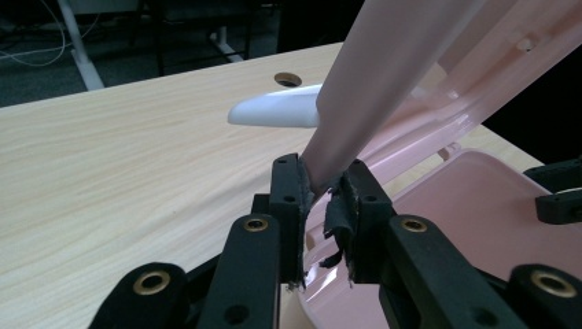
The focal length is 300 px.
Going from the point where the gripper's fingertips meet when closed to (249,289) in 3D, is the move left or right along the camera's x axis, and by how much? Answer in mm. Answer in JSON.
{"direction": "left", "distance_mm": 17}

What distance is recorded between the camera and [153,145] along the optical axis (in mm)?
362

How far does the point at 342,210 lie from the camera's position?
0.297ft

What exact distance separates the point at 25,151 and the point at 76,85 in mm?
1303

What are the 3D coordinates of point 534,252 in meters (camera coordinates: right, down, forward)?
(0.202, 0.073, 0.245)

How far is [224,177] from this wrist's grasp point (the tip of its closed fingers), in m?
0.251

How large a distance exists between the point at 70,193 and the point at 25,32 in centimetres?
185.4

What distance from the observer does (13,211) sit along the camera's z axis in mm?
277

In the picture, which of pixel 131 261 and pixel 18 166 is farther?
pixel 18 166

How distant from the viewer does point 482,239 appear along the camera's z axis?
272 mm

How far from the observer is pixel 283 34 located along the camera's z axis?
53.87 inches

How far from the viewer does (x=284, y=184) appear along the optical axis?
8.9cm

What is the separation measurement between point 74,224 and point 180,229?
0.316ft

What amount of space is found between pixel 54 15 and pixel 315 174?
2.025m

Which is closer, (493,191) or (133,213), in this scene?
(493,191)

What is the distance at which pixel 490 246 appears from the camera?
0.268 meters

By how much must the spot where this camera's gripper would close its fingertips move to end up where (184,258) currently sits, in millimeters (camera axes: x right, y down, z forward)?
(-108, 79, 160)

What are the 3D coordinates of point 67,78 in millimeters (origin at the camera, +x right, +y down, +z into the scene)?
(-1050, -405, 1390)

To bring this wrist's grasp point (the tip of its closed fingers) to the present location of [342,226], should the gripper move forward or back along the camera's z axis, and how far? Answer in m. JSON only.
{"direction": "back", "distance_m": 0.030}

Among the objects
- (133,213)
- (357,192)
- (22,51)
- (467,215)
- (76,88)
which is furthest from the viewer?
(22,51)

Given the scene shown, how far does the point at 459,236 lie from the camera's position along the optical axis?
0.286m

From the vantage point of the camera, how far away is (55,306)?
0.230m

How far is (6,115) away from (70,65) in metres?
1.405

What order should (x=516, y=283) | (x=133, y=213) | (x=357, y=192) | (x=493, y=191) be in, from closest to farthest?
1. (x=516, y=283)
2. (x=357, y=192)
3. (x=493, y=191)
4. (x=133, y=213)

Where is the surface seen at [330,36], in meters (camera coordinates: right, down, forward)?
(0.167, -0.550, 1.271)

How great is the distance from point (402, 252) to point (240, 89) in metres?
0.451

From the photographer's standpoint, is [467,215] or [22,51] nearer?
[467,215]
